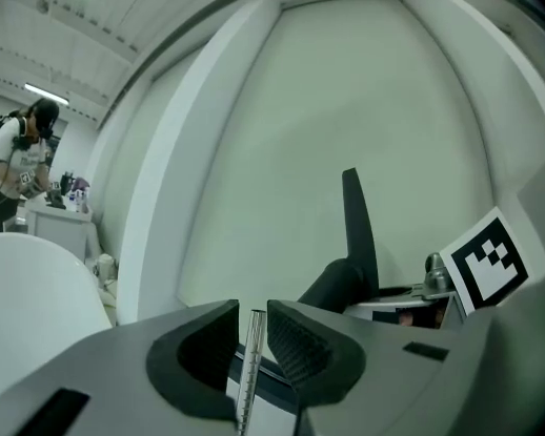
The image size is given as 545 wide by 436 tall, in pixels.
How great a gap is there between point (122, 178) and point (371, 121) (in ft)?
5.399

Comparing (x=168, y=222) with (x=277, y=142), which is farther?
(x=277, y=142)

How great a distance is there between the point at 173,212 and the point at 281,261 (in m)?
0.337

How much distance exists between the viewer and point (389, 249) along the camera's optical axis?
1.046 feet

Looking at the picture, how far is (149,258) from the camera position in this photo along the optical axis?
1.166 ft

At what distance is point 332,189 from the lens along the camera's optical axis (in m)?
0.389

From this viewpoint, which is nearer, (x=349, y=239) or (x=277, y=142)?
(x=349, y=239)

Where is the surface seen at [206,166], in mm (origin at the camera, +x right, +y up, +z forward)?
(-215, 174, 486)

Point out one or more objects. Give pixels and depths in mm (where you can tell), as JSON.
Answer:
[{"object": "person", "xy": [13, 166]}, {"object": "wand", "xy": [249, 376]}, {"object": "nozzle", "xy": [355, 240], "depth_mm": 164}]

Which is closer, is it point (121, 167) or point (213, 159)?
point (213, 159)

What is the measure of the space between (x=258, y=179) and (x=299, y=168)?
0.125 metres

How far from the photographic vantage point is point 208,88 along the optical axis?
42.3 cm

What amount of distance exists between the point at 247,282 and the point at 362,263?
0.341 m

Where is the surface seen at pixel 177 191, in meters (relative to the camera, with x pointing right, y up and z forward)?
(-0.274, 0.079, 0.408)

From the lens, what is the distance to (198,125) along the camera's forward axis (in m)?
0.426

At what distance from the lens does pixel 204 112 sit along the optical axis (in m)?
0.435

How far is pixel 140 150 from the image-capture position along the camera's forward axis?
3.018ft

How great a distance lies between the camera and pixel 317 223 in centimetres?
38.8
